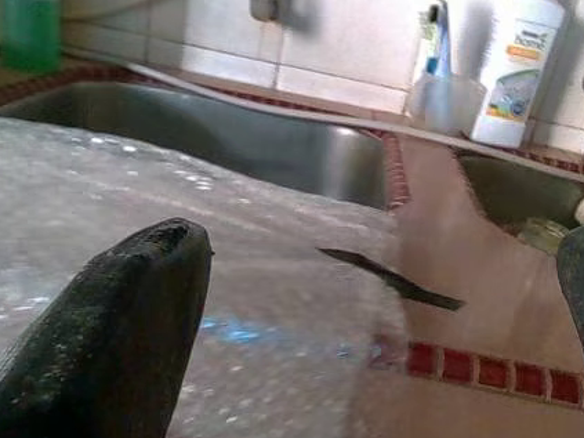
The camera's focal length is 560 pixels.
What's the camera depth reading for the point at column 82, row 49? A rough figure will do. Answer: 79 cm
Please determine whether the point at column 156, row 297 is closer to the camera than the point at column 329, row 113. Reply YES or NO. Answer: YES
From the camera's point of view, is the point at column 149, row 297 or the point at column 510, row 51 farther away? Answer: the point at column 510, row 51
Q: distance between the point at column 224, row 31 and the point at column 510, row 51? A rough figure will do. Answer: 39 cm
